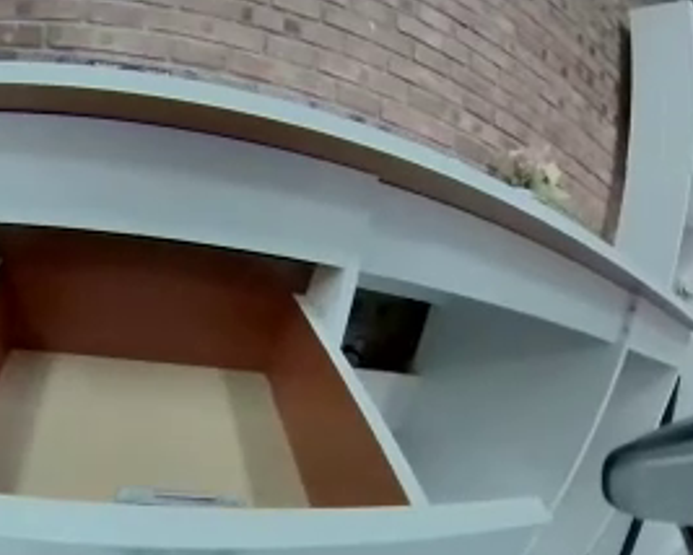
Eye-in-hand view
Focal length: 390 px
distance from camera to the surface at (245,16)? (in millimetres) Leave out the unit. 786
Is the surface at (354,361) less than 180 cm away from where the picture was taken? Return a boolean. true
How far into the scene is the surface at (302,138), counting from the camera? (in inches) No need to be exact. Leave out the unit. 10
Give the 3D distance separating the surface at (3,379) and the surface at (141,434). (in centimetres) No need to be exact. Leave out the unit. 14
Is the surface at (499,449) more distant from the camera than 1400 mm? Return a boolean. false
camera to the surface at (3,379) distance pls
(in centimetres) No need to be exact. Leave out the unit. 24
